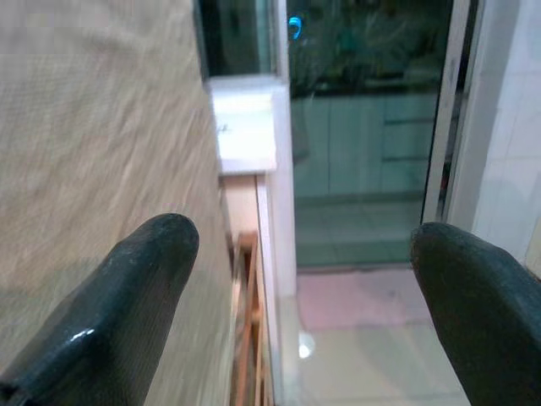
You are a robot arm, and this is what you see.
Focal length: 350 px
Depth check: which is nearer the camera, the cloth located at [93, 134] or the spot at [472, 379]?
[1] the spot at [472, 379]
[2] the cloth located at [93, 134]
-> [1] the spot at [472, 379]
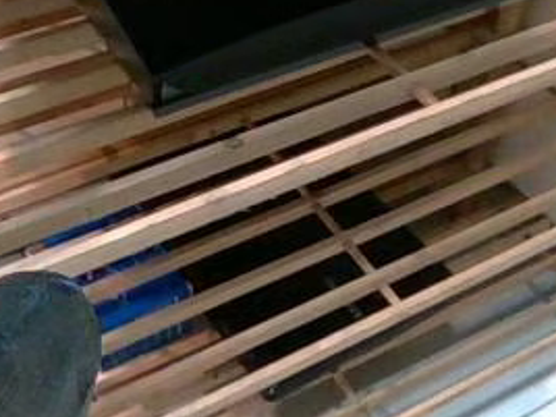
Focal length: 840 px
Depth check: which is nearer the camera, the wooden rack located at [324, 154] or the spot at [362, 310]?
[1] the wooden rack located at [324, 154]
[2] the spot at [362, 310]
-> [1] the wooden rack located at [324, 154]
